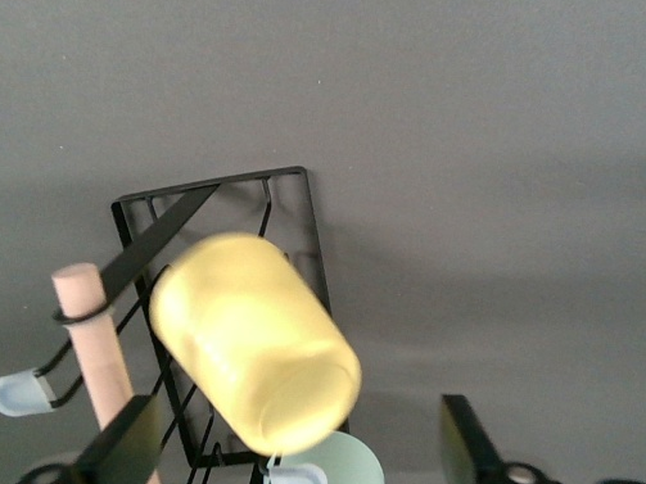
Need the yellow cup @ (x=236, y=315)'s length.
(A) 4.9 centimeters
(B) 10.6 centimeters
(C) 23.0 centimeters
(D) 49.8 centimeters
(B) 10.6 centimeters
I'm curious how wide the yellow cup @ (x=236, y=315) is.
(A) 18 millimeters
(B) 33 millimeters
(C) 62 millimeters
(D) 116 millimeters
(C) 62 millimeters
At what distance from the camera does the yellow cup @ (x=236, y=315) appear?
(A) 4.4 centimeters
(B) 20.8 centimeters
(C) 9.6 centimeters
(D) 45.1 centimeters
(B) 20.8 centimeters
